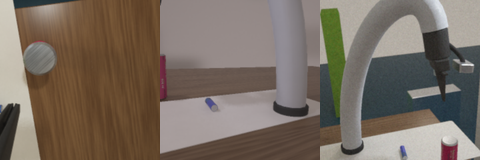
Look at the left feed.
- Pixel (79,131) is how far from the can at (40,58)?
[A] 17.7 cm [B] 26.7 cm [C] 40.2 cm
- B
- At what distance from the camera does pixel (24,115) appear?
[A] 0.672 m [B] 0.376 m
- B
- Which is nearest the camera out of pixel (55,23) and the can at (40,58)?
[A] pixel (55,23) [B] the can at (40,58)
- B
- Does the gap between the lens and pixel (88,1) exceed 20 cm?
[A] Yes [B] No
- A
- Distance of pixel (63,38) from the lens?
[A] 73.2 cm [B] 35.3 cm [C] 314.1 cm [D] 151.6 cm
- B
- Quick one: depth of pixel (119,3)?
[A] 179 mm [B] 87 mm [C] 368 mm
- C
